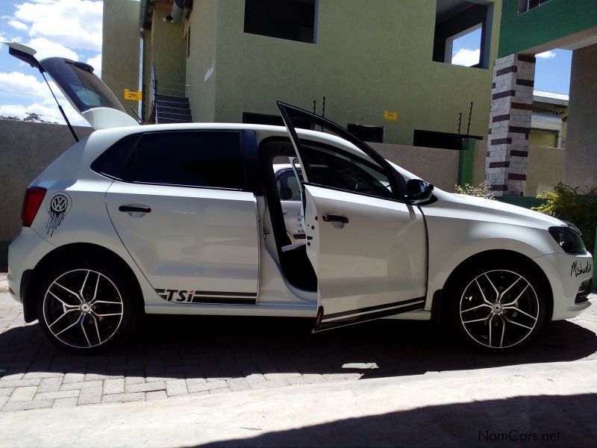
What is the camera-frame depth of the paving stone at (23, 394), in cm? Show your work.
Edges: (11, 394), (36, 392)
Physical span across the view ≈ 16.0 cm
Apparent span = √((36 - 11)² + (394 - 392)²) = 25 px
Focal length ≈ 520 px
Depth = focal length × physical span / apparent span = 520 × 16.0 / 25 = 332.8 cm
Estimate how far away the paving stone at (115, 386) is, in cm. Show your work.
Edges: (103, 385), (124, 385)
Physical span across the view ≈ 14.0 cm
Apparent span = 124 - 103 = 21 px
Depth = focal length × physical span / apparent span = 520 × 14.0 / 21 = 346.7 cm
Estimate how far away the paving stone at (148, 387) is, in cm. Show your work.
Edges: (125, 388), (166, 385)
Physical span across the view ≈ 28.1 cm
Apparent span = √((166 - 125)² + (388 - 385)²) = 41 px
Depth = focal length × physical span / apparent span = 520 × 28.1 / 41 = 356.4 cm
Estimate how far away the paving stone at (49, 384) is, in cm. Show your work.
Edges: (39, 383), (61, 383)
Physical span across the view ≈ 14.6 cm
Apparent span = 61 - 39 = 22 px
Depth = focal length × physical span / apparent span = 520 × 14.6 / 22 = 345.1 cm
